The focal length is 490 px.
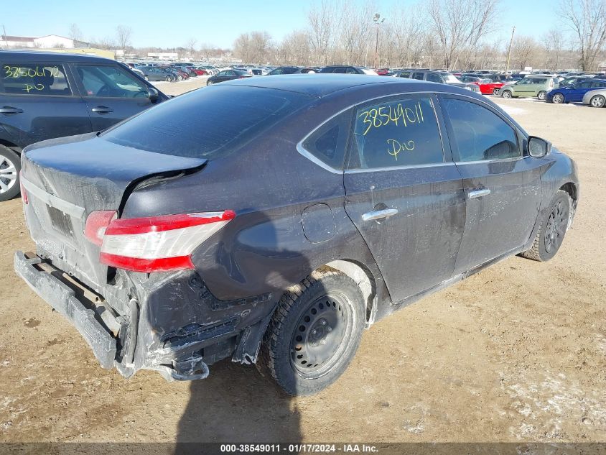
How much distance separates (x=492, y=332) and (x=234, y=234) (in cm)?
238

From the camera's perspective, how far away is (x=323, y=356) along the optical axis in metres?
2.91

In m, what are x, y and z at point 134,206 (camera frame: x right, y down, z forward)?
(-0.74, -0.09, 2.13)

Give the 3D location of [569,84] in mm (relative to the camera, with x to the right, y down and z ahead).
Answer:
(15571, -8363, 28574)

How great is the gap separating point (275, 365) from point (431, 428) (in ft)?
3.06

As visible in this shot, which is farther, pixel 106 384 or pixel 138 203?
pixel 106 384

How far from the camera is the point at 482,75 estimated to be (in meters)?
36.7

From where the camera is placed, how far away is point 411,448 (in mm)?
2559

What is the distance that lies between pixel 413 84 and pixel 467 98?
566 mm

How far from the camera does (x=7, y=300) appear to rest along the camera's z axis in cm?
385

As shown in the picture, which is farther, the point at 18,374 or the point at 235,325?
the point at 18,374

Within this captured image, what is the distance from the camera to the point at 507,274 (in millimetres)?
4677

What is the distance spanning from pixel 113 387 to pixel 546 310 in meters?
3.36

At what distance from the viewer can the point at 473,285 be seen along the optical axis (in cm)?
444

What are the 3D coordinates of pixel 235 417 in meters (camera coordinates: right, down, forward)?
(-0.37, 1.06, 2.72)

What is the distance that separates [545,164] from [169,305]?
3.46m

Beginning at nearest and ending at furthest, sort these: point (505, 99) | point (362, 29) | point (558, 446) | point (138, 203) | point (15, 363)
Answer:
point (138, 203), point (558, 446), point (15, 363), point (505, 99), point (362, 29)

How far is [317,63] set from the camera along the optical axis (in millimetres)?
65189

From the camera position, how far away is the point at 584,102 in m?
26.8

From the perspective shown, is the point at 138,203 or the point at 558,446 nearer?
the point at 138,203

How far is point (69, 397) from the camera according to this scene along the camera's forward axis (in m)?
2.80

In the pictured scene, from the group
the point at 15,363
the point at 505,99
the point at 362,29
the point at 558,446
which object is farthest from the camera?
the point at 362,29

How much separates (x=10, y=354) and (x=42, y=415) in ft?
2.41
